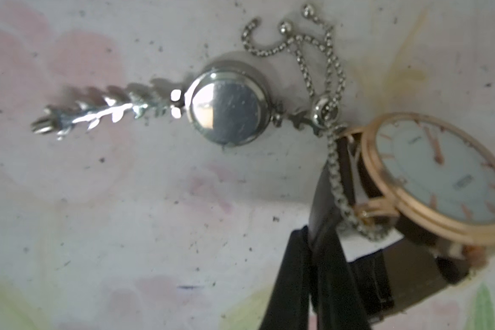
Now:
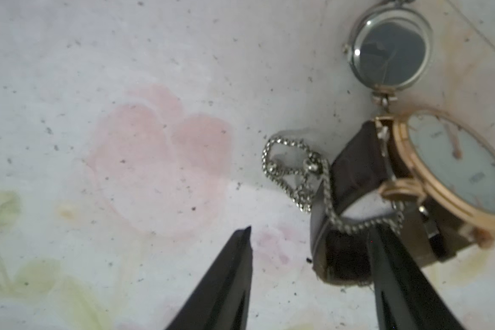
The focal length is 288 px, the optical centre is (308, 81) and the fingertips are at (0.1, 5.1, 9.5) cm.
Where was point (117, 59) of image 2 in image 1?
out of view
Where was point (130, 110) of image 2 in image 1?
out of view
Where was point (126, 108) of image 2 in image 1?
out of view
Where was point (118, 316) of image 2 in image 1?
[55, 313]
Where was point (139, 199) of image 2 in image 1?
[33, 158]
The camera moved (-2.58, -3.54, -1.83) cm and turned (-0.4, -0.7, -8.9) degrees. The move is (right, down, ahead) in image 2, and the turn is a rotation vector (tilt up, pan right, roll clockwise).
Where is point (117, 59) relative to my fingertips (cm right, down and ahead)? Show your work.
Match in image 1: out of view, so can't triangulate
Depth by eye ≈ 9.5 cm
Right of the camera = (x − centre x) × depth ÷ focal length = (117 − 308) × 9.5 ÷ 288 = -6.3 cm
Down from the camera = (y − centre y) × depth ÷ focal length = (59 − 81) × 9.5 ÷ 288 = -0.7 cm
Offset = (right, down, depth) − fingertips = (-6.3, -0.7, 9.5) − (0.1, 5.1, 9.5) = (-6.4, -5.8, 0.0) cm
Between the fingers? no
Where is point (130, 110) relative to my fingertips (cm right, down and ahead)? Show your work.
Match in image 1: out of view, so can't triangulate
Depth by eye ≈ 10.2 cm
Right of the camera = (x − centre x) × depth ÷ focal length = (130 − 308) × 10.2 ÷ 288 = -6.3 cm
Down from the camera = (y − centre y) × depth ÷ focal length = (110 − 81) × 10.2 ÷ 288 = 1.0 cm
Offset = (right, down, depth) − fingertips = (-6.3, 1.0, 10.2) − (0.1, 5.1, 9.5) = (-6.4, -4.1, 0.7) cm
Between the fingers? no
